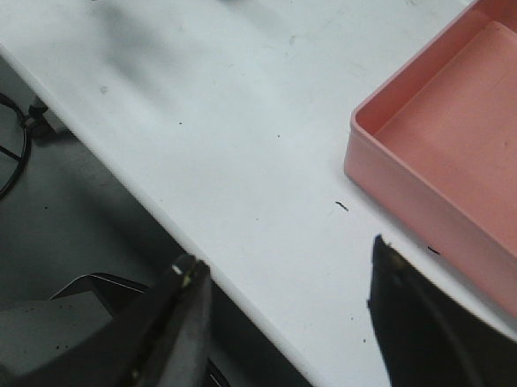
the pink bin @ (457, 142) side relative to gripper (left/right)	Right
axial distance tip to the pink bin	0.35 m
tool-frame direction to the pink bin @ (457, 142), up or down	Down
